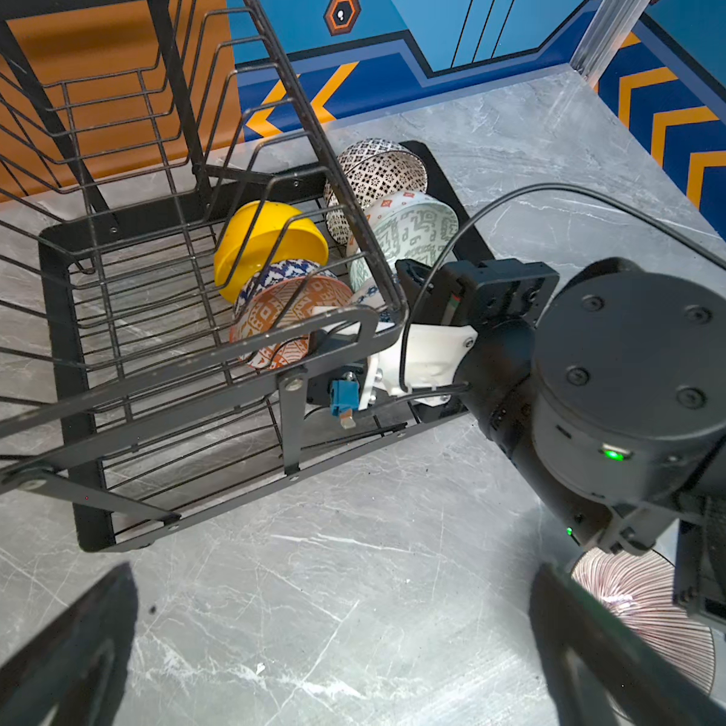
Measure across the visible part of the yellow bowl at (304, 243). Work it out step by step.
Physical size: about 9.3 cm
Edge pixels: (214, 263), (313, 222)
Size in pixels = sqrt((313 - 214)^2 + (263 - 222)^2) = 107 px
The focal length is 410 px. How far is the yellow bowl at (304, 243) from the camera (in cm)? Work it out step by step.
Depth = focal length * physical size / size in pixels = 410 * 9.3 / 107 = 35.6 cm
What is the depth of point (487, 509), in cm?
38.5
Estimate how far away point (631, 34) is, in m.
0.63
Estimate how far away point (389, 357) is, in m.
0.22
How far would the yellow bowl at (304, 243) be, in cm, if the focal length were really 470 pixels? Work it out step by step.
Depth = focal length * physical size / size in pixels = 470 * 9.3 / 107 = 40.9 cm
